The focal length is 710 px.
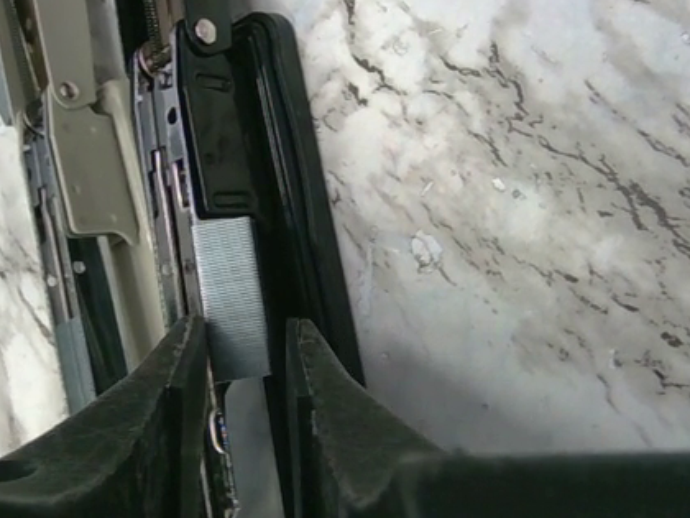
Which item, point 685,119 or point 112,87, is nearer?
point 685,119

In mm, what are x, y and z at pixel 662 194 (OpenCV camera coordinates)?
(53, -11, 125)

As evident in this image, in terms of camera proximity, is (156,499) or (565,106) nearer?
(156,499)

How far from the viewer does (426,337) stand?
0.155 metres

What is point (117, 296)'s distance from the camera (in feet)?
0.632

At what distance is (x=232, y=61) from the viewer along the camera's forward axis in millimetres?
163

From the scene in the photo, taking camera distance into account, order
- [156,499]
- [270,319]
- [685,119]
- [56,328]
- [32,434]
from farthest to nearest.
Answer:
[32,434], [56,328], [270,319], [685,119], [156,499]

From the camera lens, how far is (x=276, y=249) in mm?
163

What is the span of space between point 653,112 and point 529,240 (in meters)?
0.031

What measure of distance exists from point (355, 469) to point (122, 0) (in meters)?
0.140

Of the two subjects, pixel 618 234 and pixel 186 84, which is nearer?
pixel 618 234

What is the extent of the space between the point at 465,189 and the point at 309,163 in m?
0.038

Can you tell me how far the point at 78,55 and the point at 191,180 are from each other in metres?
0.077

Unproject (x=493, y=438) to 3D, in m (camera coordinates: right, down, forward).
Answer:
(0.029, 0.036, 0.148)

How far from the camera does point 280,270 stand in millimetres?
164

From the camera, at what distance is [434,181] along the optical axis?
0.151 m

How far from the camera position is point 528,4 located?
0.446 ft

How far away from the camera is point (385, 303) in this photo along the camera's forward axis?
0.528 feet

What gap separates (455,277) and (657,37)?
57 mm

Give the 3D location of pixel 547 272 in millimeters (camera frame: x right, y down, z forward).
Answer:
(38, 2, 138)

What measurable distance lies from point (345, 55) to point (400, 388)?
0.076m

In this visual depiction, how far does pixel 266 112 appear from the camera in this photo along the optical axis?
6.44 inches

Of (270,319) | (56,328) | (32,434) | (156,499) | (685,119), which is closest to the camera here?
(156,499)
